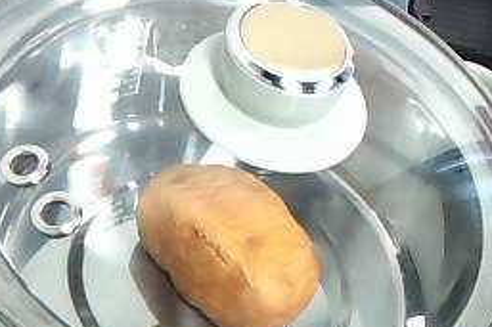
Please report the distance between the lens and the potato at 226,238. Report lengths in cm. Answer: 36.9
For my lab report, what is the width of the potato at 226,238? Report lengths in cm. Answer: 6.2
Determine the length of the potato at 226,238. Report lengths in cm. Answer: 9.0
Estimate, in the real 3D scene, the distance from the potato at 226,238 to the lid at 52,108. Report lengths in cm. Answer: 9.8
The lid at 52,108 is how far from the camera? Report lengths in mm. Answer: 382
